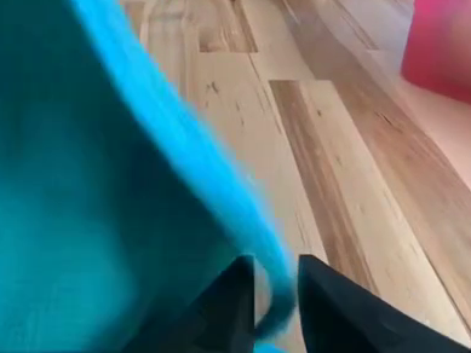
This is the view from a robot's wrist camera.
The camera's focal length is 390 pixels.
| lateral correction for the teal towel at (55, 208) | left |
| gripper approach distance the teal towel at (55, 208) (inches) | 2.3 |
